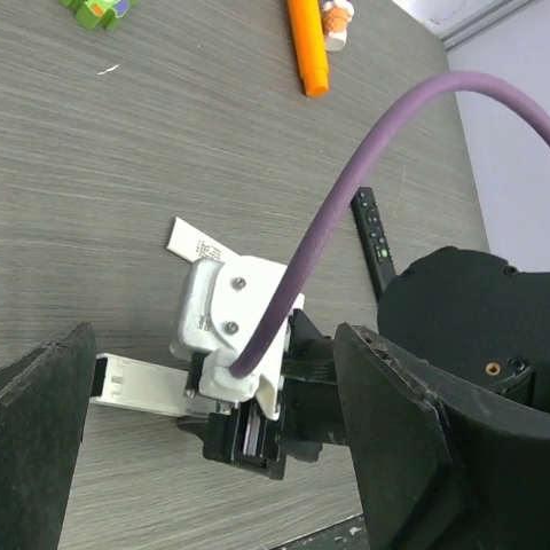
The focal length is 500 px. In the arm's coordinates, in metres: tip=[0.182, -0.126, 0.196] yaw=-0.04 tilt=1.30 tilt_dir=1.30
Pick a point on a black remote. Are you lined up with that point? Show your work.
Black remote: at (362, 211)
Where the gripper would land if lowered vertically: (17, 391)
Offset right in the image ≈ 0.340 m
Offset up in the image ≈ 0.223 m
Image right, in the arm's axes = (cos(yaw), sin(yaw)) = (cos(-0.04), sin(-0.04)) = (0.999, -0.040)
Image up, in the arm's axes = (-sin(yaw), cos(yaw)) = (0.040, 0.999)
Move = offset right × image right + offset up × image up = 0.340 × (0.999, -0.040) + 0.223 × (0.040, 0.999) = (0.349, 0.209) m
Goal = tip + move = (0.182, -0.126) + (0.349, 0.209) = (0.531, 0.083) m
Distance to move = √(0.349² + 0.209²) = 0.407 m
Lined up (within 0.02 m)? 0.407 ≥ 0.02, so no
